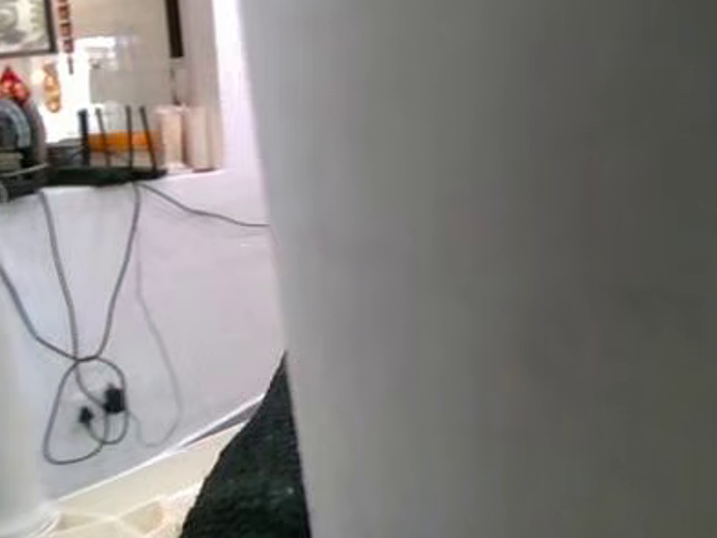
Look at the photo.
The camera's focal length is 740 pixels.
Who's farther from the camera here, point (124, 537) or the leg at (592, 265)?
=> Point (124, 537).
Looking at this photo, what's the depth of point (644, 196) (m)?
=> About 0.044 m.
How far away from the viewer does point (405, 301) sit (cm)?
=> About 5.2 cm.
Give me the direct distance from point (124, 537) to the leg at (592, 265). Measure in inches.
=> About 19.4 in.
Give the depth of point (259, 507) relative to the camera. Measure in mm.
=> About 71 mm.
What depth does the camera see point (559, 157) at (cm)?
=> About 4.4 cm.
